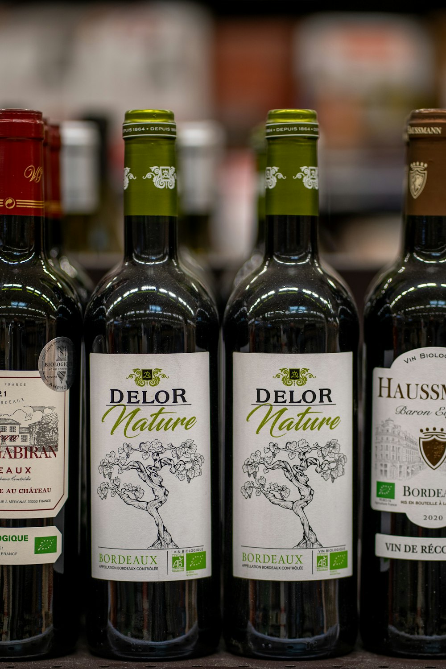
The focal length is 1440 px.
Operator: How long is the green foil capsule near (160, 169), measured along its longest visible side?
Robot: About 58 mm.
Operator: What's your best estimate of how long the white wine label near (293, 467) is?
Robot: About 124 mm.
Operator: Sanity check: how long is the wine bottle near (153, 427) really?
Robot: About 299 mm.
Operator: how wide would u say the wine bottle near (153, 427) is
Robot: About 68 mm.
